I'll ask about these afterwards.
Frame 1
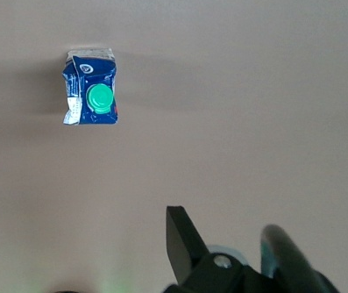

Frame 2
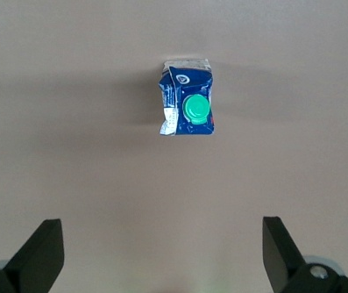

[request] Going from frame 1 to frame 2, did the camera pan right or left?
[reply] Left.
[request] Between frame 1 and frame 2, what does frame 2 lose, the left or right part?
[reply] Right.
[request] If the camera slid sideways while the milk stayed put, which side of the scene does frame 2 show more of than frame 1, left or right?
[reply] Left.
